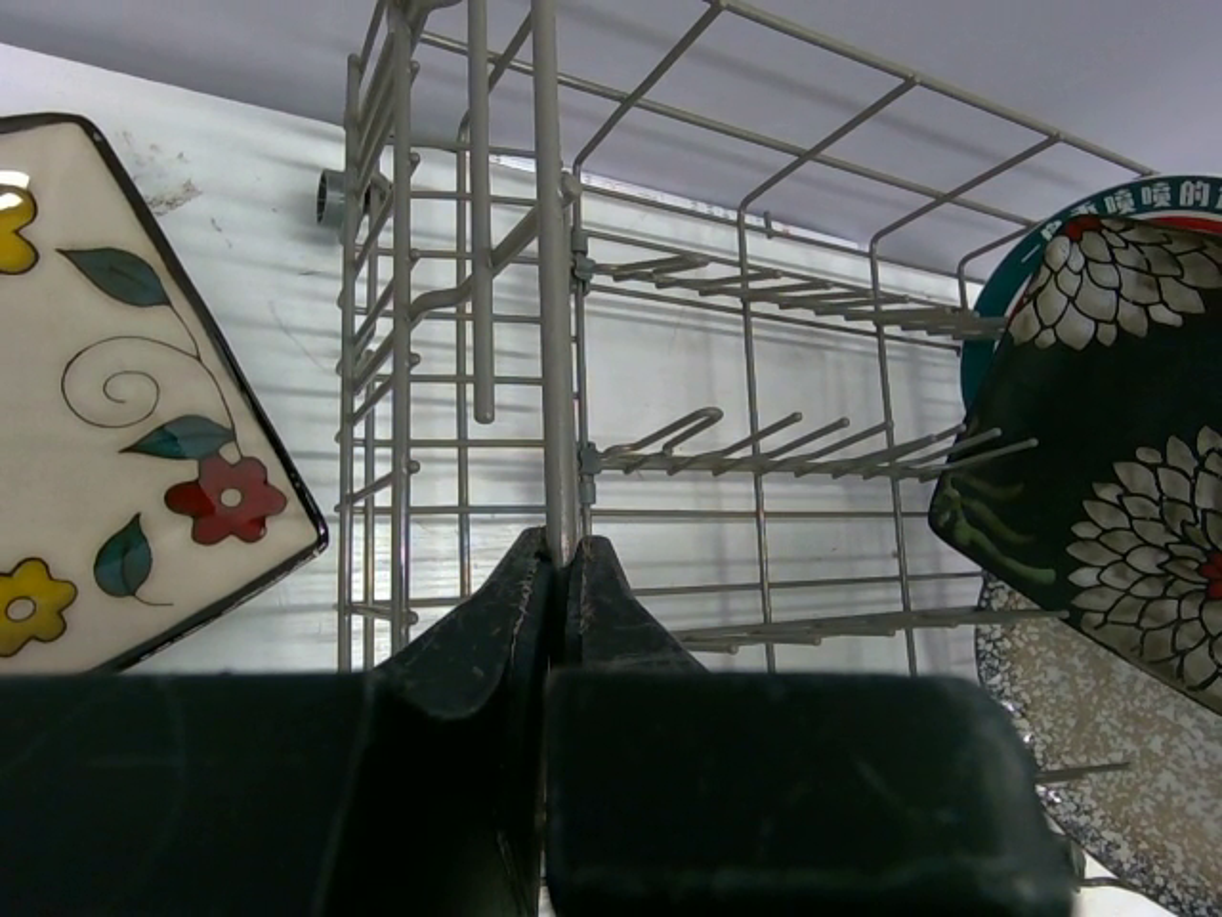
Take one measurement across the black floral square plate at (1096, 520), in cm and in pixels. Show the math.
Physical span ≈ 21.7 cm
Opposite edges: (1075, 218), (1075, 627)
Span in pixels = 627 - 218 = 409 px
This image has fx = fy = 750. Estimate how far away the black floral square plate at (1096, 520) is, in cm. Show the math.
Distance from the camera = focal length × physical span / span in pixels = 750 × 21.7 / 409 = 39.8 cm
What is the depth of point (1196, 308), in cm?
34.6
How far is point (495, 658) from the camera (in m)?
0.084
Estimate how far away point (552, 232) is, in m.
0.142
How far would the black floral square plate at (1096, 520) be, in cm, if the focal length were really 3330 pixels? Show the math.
Distance from the camera = focal length × physical span / span in pixels = 3330 × 21.7 / 409 = 176.7 cm
